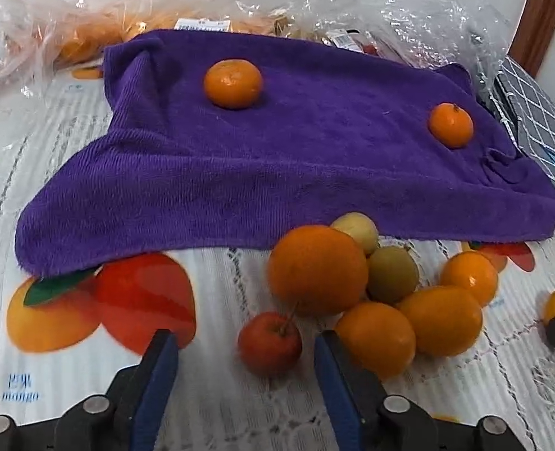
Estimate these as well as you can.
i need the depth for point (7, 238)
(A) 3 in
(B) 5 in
B
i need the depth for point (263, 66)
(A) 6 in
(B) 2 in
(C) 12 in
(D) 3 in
C
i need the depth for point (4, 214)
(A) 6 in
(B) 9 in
A
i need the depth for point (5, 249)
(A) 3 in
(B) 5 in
B
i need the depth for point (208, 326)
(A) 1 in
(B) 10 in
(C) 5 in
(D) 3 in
C
